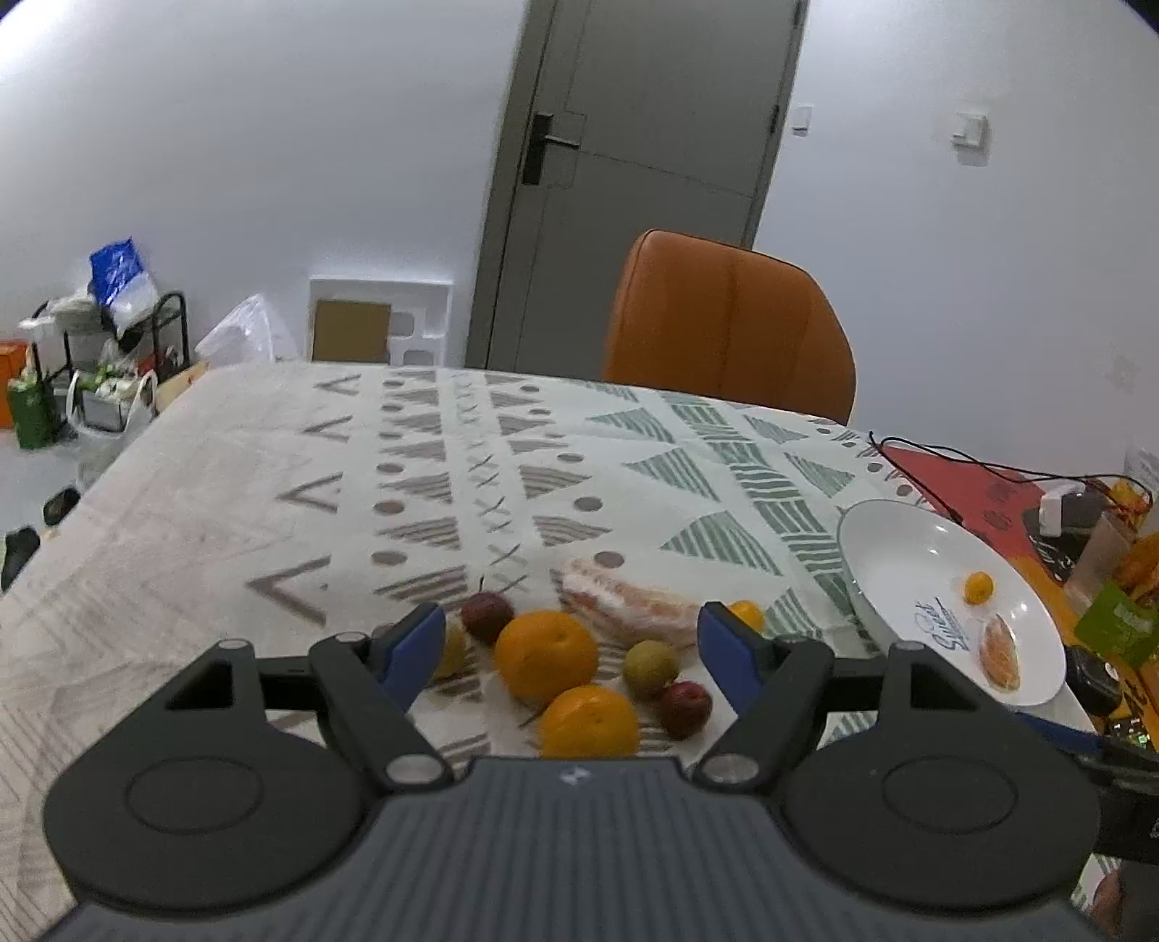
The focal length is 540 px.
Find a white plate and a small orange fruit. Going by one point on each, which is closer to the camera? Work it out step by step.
White plate: at (911, 561), depth ≈ 34.1 cm
Small orange fruit: at (545, 652), depth ≈ 19.9 cm
Compare the depths: 19.9 < 34.1
Answer: small orange fruit
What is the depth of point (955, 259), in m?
0.825
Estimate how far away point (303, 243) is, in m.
1.331
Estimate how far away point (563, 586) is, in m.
0.265
